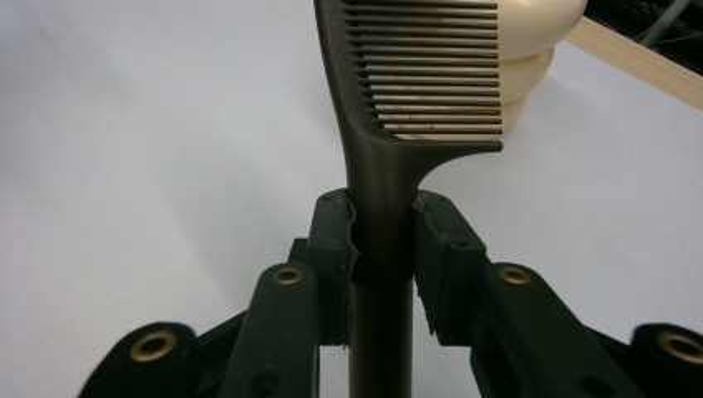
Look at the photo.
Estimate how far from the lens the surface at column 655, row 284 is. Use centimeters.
19.5 centimeters
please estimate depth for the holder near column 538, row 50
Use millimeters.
180 millimeters
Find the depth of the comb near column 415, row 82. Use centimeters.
9.0 centimeters
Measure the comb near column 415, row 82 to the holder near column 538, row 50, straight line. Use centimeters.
12.7 centimeters
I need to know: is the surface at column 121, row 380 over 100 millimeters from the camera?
no
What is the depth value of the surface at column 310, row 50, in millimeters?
288 millimeters
